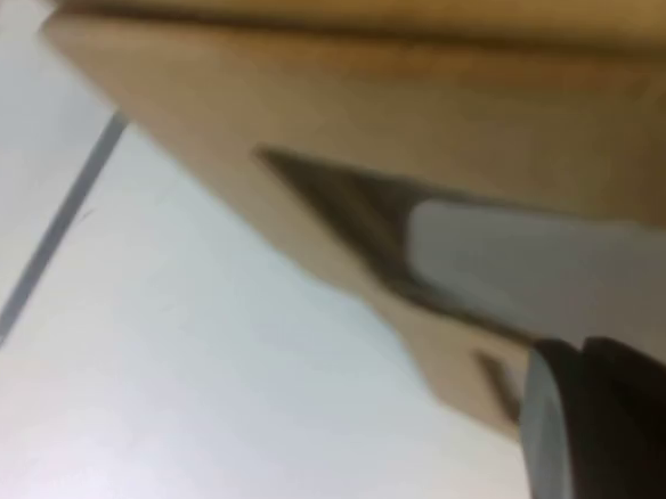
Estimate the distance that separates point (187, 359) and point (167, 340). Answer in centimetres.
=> about 2.3 cm
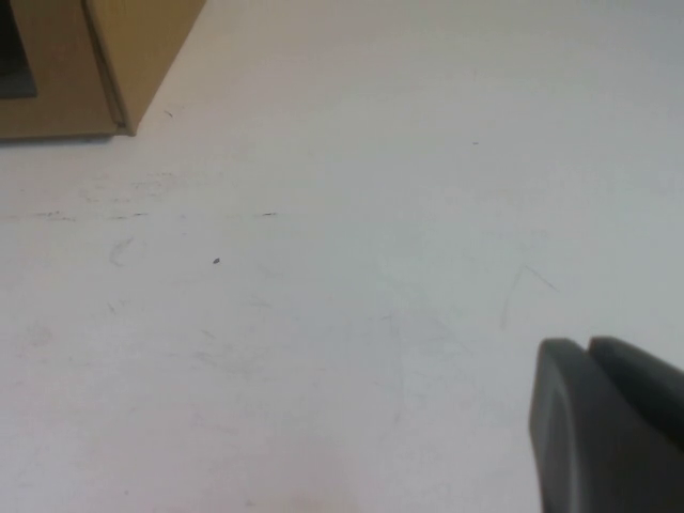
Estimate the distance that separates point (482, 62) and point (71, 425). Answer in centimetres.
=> about 39.4 cm
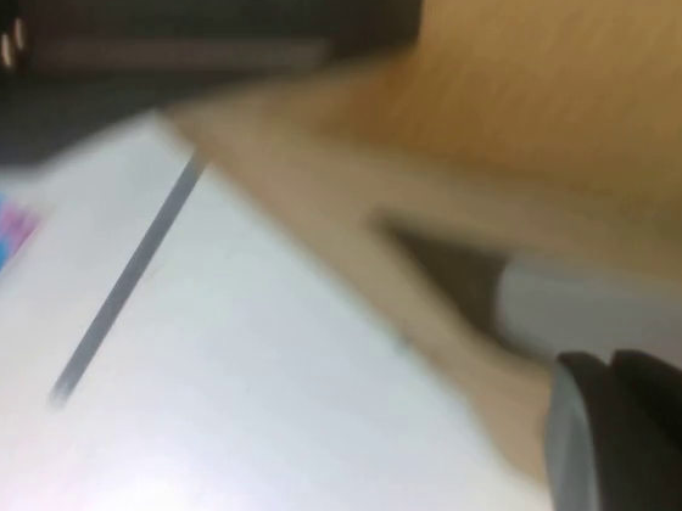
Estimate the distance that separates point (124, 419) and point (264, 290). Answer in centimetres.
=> about 12.7 cm
